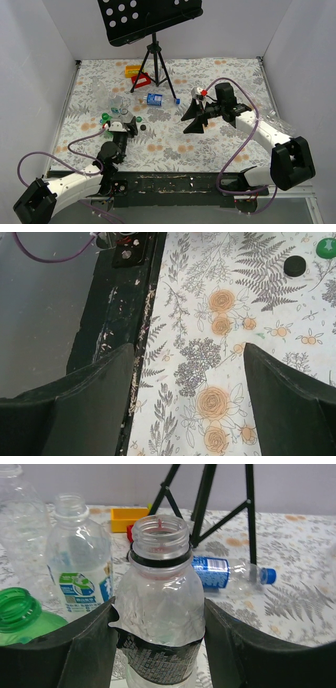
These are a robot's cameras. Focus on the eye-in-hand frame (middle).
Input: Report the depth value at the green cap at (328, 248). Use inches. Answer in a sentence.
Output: The green cap at (328, 248) is at a depth of 13.3 inches.
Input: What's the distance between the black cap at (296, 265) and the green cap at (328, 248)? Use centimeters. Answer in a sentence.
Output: The distance of the black cap at (296, 265) from the green cap at (328, 248) is about 4.9 centimeters.
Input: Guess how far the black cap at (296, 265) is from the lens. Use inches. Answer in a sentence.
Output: From the viewpoint of this photo, the black cap at (296, 265) is 13.6 inches away.
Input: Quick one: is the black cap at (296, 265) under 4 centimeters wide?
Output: yes
